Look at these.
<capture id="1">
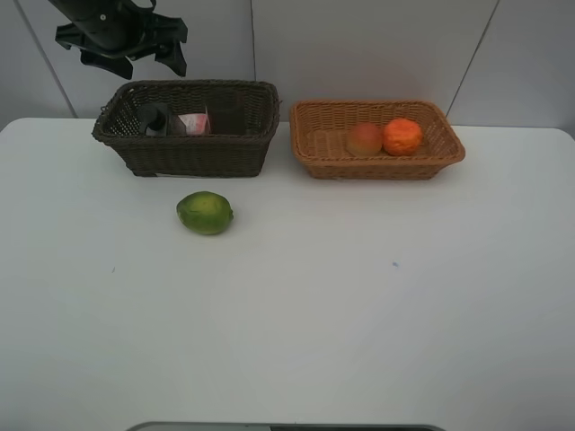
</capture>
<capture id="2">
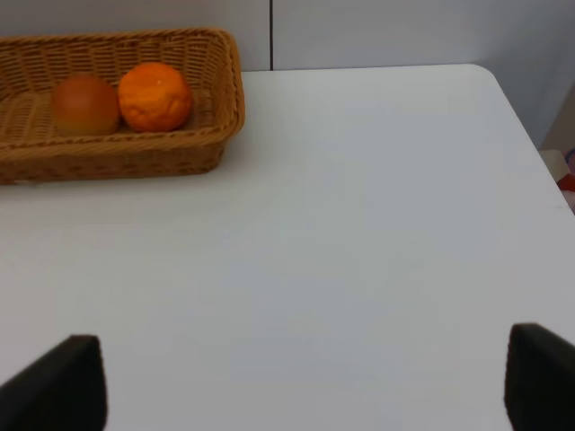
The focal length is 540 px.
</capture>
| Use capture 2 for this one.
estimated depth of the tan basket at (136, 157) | 19.5 in |
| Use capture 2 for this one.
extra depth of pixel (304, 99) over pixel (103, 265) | 6.1 in |
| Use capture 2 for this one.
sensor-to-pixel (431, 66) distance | 25.8 in |
